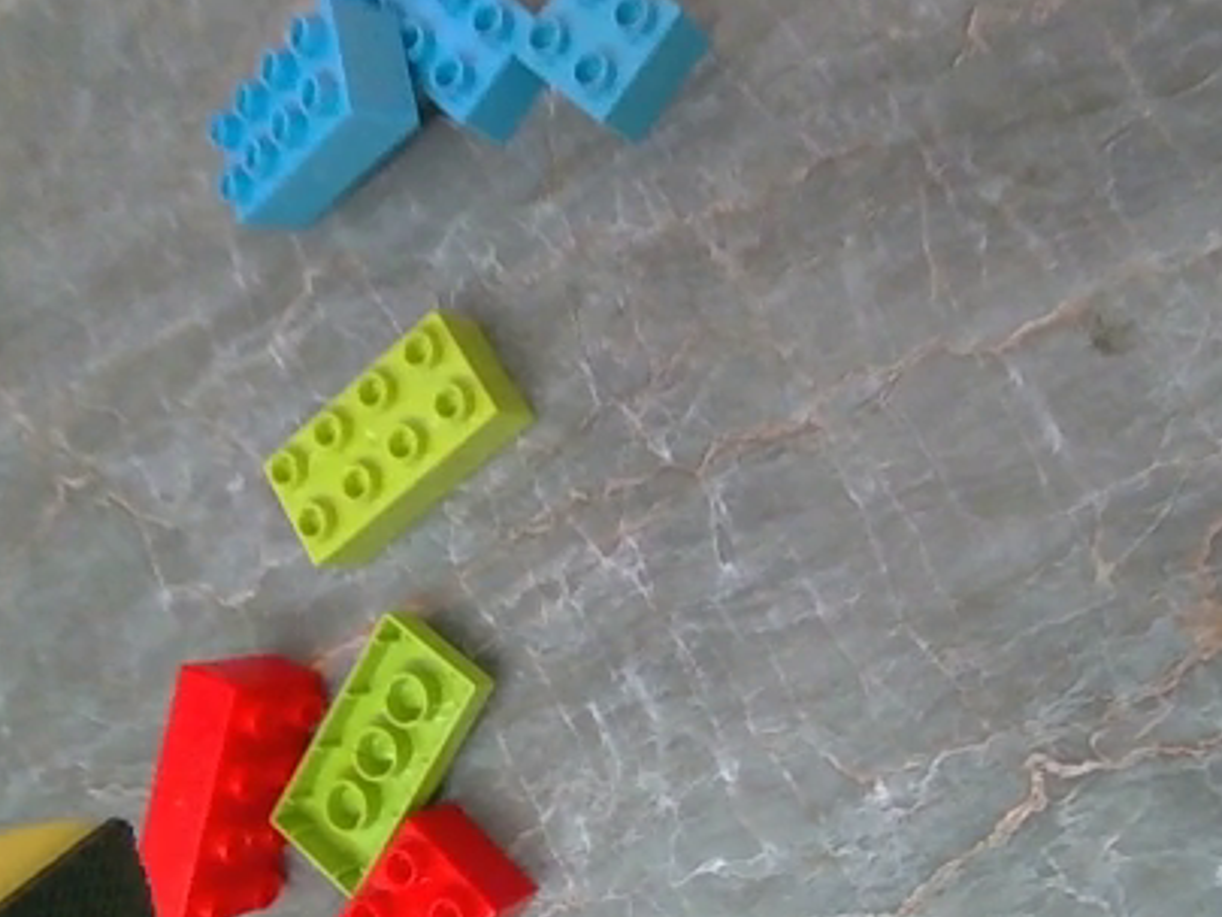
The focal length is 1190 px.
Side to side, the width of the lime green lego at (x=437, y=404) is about 3.5 cm.
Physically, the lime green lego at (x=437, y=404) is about 6.6 cm in length.
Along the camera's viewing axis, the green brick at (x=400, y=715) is 29.1 cm out.
